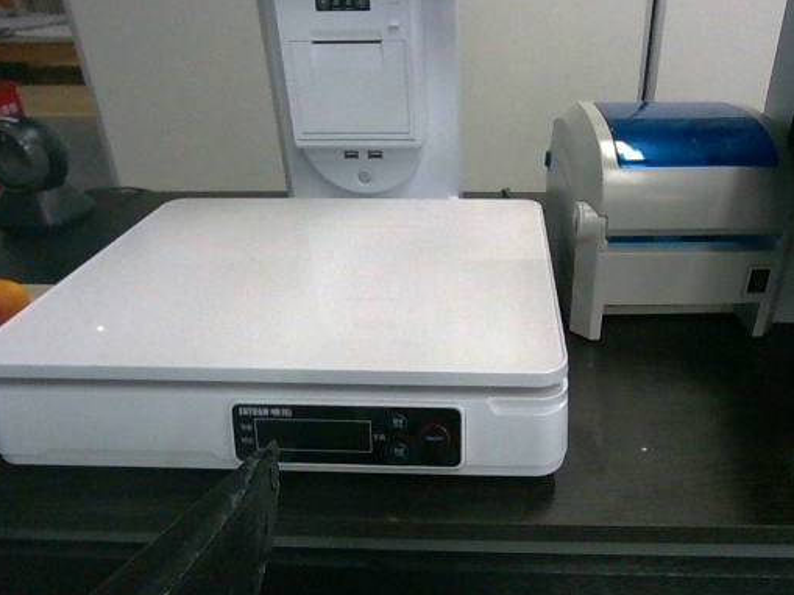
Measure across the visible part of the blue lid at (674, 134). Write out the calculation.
Actual span ≈ 12.1 cm
Edges: (612, 134), (768, 134)
Span in the image = 768 − 612 = 156 px
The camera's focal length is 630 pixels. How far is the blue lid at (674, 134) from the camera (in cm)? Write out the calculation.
Depth = focal length × actual span / span in the image = 630 × 12.1 / 156 = 48.9 cm
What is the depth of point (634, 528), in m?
0.37
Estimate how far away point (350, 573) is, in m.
0.38
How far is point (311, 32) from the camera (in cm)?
55.8
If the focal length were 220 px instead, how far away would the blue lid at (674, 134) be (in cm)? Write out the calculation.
Depth = focal length × actual span / span in the image = 220 × 12.1 / 156 = 17.1 cm
